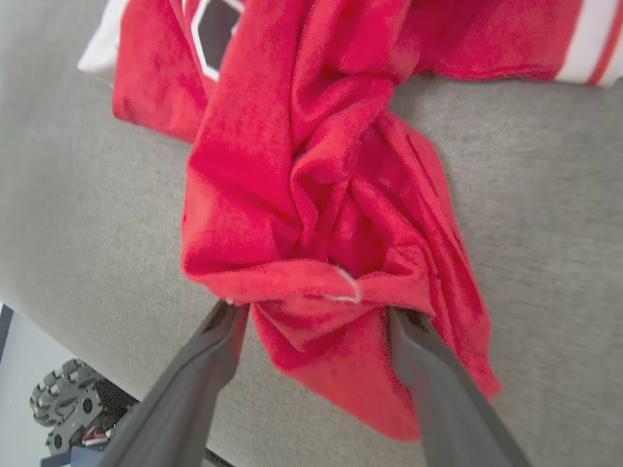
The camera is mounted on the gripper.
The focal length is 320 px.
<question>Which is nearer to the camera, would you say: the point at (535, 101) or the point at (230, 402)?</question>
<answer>The point at (535, 101)</answer>
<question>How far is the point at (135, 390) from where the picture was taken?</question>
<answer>About 19.5 centimetres</answer>
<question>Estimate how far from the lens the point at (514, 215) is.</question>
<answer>About 11.5 centimetres</answer>
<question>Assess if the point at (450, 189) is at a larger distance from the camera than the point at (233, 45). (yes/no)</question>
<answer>Yes</answer>
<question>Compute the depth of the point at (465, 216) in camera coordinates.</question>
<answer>About 12.1 centimetres</answer>
